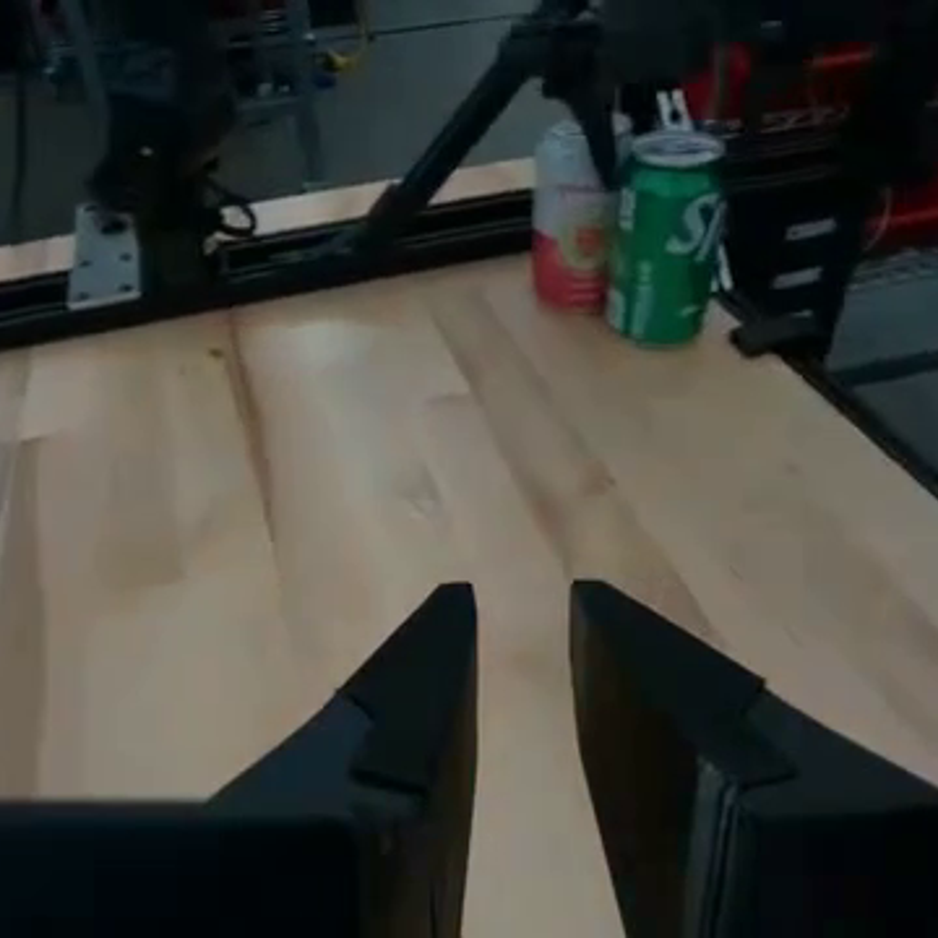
Query: Could you work out how the green can at pixel (x=663, y=235) must move to reach the silver-white can at pixel (x=571, y=222), in terms of the camera's left/right, up/down and forward/back? A rough figure will do.
Result: left: 0.05 metres, up: 0.02 metres, forward: 0.03 metres
Query: Is the green can at pixel (x=663, y=235) narrower than a width of 0.16 metres?
Result: yep
Query: I need to know whether the silver-white can at pixel (x=571, y=222) is narrow enough for fingers that open to 0.03 metres. Is it?
Result: nope
